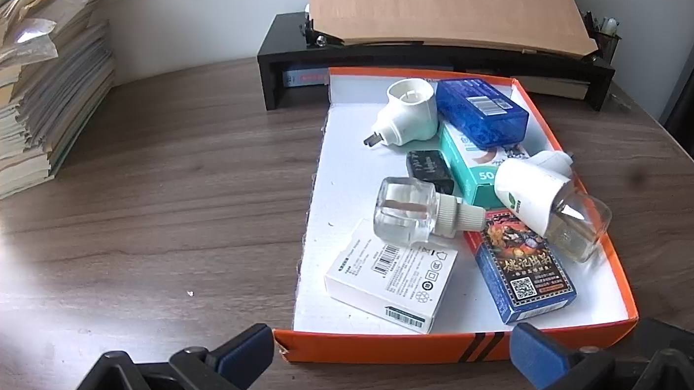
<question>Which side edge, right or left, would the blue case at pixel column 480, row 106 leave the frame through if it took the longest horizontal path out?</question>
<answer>Left</answer>
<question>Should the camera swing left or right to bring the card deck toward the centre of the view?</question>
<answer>Right</answer>
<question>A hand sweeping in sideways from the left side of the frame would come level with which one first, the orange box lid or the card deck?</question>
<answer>The orange box lid</answer>
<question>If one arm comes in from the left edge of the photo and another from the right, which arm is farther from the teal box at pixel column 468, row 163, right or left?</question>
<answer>Left</answer>
